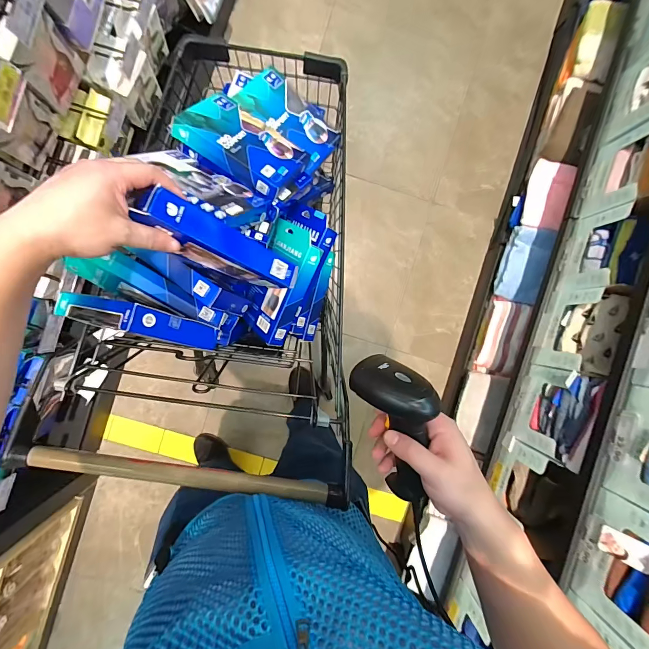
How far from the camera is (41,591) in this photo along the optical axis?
1.030 m

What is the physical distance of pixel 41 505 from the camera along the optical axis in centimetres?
91.7

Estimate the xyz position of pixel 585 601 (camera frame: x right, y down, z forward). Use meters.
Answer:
(0.455, 0.485, 0.606)

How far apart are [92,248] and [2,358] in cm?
11.2

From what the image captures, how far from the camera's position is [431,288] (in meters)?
1.279

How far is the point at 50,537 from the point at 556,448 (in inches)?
55.20

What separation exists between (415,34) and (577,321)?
3.679 feet

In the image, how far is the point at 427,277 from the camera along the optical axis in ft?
4.189

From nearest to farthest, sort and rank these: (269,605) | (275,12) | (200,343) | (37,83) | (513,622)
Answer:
(269,605) < (513,622) < (200,343) < (37,83) < (275,12)

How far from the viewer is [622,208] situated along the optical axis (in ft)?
2.469

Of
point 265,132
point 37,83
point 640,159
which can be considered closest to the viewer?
point 265,132

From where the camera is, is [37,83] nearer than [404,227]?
Yes

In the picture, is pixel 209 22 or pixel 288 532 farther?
pixel 209 22

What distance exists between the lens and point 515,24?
1194 mm

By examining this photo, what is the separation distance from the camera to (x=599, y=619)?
0.580 meters

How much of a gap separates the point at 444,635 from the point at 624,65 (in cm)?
124.6

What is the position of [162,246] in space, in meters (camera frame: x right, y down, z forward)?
(-0.171, -0.083, 0.350)

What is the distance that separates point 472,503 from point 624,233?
767 millimetres

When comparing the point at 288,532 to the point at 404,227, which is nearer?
the point at 288,532

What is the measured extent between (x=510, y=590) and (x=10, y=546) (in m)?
1.137

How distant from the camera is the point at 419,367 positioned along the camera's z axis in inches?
49.38

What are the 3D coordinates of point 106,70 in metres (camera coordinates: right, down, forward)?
(-0.541, -0.626, 0.819)

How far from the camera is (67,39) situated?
68.3 centimetres
